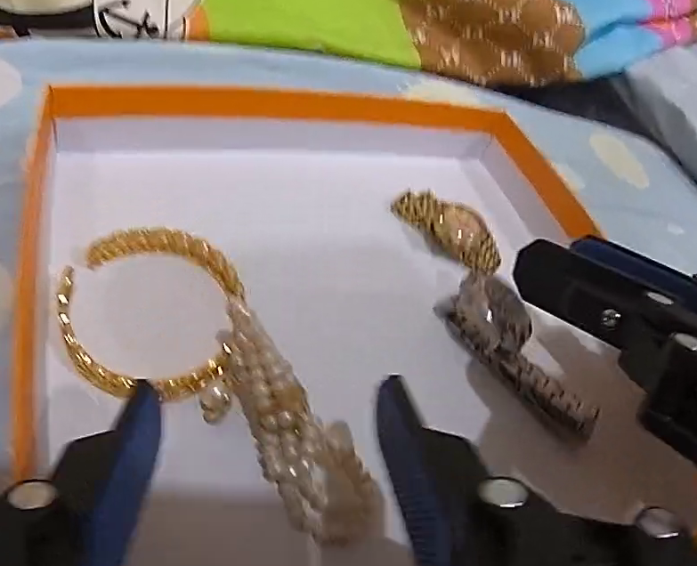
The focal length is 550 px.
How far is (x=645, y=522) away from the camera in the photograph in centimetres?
7.3

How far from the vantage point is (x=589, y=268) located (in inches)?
5.54

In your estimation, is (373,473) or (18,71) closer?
(373,473)

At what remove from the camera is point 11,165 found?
0.174 m

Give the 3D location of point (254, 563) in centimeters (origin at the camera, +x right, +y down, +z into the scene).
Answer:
(-2.1, 7.1, 12.3)

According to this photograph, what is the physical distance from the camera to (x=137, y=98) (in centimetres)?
18.4

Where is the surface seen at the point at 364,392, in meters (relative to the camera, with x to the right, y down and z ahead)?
(0.005, 0.033, 0.165)

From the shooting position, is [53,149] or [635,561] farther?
[53,149]

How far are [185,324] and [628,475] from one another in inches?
6.48

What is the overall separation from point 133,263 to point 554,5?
0.358 m

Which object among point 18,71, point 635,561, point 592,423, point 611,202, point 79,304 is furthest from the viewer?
point 611,202

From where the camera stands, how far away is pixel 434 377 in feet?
0.582

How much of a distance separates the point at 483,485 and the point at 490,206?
0.181 metres

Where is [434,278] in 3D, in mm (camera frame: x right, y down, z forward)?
(33, -2, 206)

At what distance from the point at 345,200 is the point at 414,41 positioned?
215 mm

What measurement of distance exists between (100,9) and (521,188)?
0.250 m

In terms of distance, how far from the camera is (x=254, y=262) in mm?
183

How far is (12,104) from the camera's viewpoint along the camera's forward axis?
0.195 meters

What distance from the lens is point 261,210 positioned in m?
0.199

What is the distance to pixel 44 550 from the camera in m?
0.065

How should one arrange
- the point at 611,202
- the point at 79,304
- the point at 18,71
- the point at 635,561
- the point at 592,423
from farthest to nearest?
the point at 611,202 > the point at 18,71 > the point at 592,423 > the point at 79,304 > the point at 635,561

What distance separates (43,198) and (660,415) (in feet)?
0.574

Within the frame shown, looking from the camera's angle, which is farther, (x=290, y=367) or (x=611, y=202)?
(x=611, y=202)
